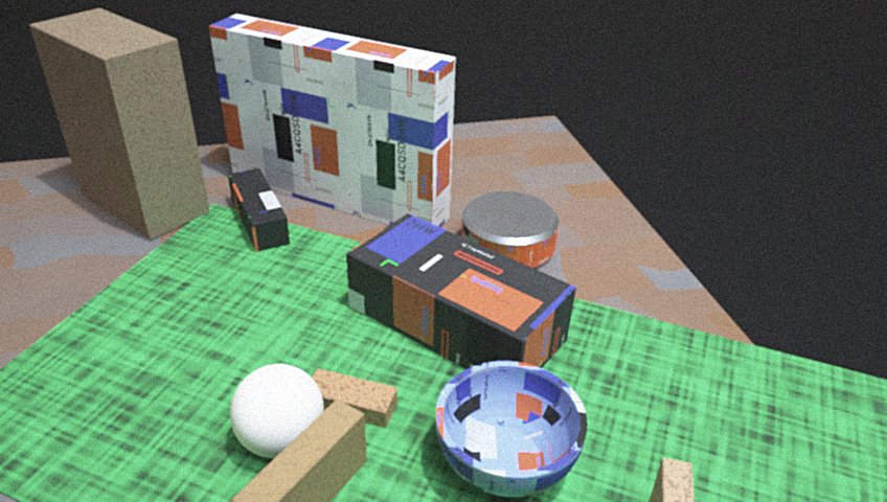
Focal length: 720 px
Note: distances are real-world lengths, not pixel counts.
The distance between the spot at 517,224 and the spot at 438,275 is 4.8in.
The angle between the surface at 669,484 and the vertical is 88 degrees.
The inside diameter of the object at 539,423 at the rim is 3.2in.
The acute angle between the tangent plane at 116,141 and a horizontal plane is 90 degrees.
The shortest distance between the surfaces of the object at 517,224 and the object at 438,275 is 1.5in.
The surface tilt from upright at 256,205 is 90 degrees.
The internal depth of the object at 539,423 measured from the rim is 1.6in.
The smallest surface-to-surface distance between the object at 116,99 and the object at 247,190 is 0.9in.
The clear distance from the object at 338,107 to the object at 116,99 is 2.1in.
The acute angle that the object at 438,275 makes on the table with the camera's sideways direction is 37 degrees.
